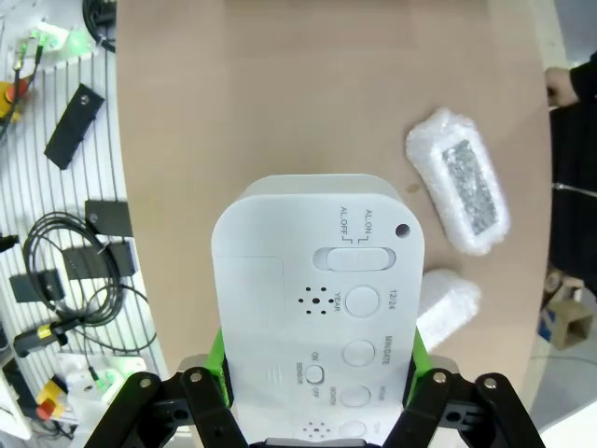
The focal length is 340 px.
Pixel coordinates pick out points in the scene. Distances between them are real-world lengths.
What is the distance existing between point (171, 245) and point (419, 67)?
15.00 inches

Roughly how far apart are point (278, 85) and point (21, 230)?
58.8 cm

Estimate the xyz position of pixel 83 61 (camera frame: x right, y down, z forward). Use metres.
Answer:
(-0.386, -0.307, 0.468)

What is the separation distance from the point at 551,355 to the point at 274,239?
228.3 cm

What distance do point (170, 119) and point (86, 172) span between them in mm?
269

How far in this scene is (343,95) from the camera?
373 mm

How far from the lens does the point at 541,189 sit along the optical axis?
0.408m

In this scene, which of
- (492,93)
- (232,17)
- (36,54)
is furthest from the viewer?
(36,54)

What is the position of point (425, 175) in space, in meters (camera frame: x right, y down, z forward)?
(0.146, -0.065, 0.367)

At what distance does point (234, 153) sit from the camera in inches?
15.10

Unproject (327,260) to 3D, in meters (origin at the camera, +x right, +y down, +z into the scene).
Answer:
(0.008, 0.008, 0.096)

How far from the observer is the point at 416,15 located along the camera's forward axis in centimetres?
35.1

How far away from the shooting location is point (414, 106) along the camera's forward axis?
0.378m

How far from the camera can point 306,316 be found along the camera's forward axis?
0.332ft

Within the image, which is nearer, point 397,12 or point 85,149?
point 397,12

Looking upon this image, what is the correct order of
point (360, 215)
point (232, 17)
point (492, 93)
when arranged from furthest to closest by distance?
point (492, 93) > point (232, 17) > point (360, 215)

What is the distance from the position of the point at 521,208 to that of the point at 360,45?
1.035 ft

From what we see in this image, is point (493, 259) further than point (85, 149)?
No

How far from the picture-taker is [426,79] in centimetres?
37.1

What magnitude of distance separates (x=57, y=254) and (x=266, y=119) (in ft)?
1.627

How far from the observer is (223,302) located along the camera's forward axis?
0.334 feet

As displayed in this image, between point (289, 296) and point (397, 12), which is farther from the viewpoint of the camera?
point (397, 12)

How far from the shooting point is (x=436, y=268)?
0.424 metres
